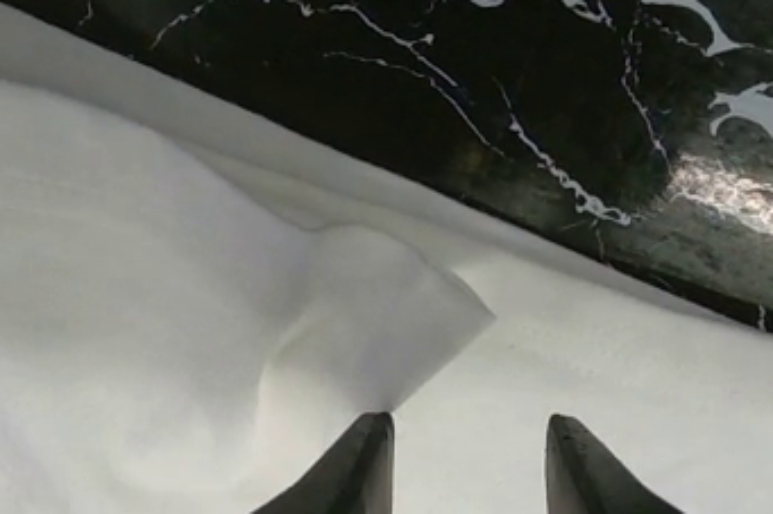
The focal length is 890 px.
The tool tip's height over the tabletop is 0.03 m.
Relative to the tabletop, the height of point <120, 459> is 0.02 m.
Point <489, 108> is 0.00 m above the tabletop.
